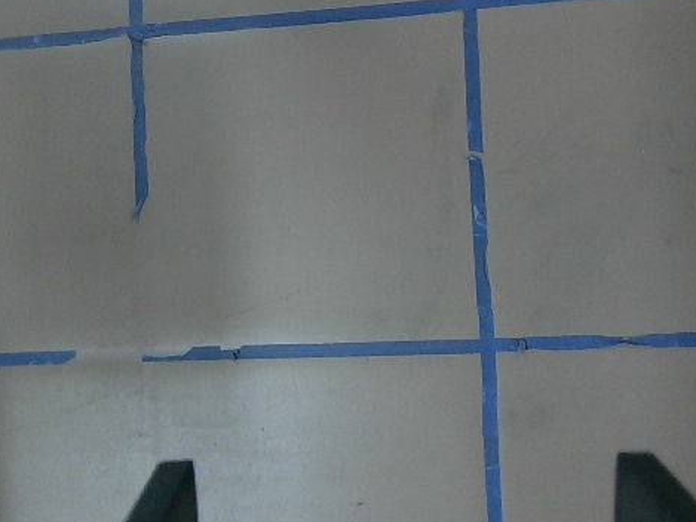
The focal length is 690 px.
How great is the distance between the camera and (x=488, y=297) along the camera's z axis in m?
0.481

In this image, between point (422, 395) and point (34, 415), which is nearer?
point (422, 395)

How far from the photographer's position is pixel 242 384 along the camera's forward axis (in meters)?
0.505

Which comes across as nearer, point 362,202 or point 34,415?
point 362,202

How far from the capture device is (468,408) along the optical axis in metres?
0.486

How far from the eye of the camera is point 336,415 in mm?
498

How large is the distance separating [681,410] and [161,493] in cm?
42.8

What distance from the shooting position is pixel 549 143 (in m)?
0.471

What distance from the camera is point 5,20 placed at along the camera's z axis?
51.6 centimetres

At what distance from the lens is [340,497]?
0.500 metres

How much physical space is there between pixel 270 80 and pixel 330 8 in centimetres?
6.7

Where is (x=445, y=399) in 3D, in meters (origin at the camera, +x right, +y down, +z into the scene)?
(0.068, 0.097, 0.488)

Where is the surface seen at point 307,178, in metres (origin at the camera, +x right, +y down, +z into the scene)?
(-0.029, -0.059, 0.493)

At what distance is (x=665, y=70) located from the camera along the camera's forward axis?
45.9cm

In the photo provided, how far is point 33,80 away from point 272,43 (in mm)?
185

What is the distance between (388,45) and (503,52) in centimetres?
8.1

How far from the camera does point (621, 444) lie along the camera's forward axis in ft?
1.557

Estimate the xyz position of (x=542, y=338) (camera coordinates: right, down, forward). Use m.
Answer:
(0.134, 0.053, 0.478)

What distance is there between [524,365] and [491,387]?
0.027 m

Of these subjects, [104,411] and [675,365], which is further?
[104,411]

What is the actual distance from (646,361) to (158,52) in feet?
1.340
